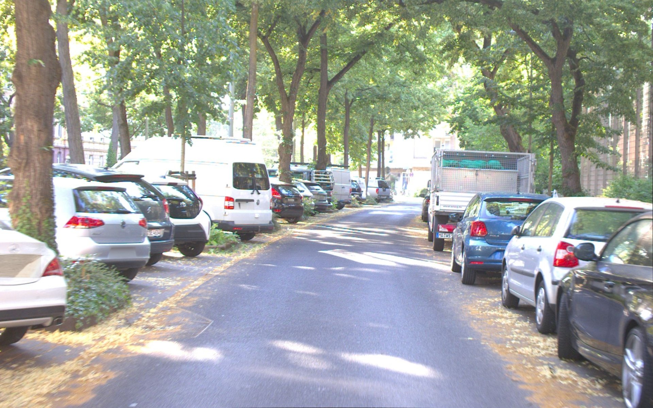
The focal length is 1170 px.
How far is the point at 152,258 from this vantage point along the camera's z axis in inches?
639

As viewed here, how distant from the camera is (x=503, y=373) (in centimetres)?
969

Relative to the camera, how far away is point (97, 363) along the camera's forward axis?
1014 cm

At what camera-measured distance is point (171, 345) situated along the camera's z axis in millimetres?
11309

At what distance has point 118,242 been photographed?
51.2ft

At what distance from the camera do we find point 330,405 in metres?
8.22

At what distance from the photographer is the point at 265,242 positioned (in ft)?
94.2

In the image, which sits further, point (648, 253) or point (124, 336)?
point (124, 336)

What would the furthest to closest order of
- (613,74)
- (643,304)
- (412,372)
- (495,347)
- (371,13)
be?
1. (371,13)
2. (613,74)
3. (495,347)
4. (412,372)
5. (643,304)

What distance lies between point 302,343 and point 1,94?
56.1 ft

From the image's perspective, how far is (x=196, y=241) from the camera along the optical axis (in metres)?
21.6

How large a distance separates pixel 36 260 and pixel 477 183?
18.8m

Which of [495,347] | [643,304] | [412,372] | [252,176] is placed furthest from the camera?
[252,176]

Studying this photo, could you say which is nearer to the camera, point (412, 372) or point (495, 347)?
point (412, 372)

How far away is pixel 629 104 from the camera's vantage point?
110ft

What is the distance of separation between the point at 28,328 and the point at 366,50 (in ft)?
152

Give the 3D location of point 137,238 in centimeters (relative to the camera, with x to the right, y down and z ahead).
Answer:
(-256, 53, 1598)

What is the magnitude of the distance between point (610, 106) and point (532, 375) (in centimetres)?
3267

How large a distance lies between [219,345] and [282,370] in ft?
5.47

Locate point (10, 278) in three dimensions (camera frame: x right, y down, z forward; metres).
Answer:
(-2.53, 0.63, 9.37)

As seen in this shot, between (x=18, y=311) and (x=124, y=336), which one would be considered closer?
(x=18, y=311)

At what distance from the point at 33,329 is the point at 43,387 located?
0.87m

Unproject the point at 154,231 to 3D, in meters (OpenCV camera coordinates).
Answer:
(-2.38, 0.44, 16.32)
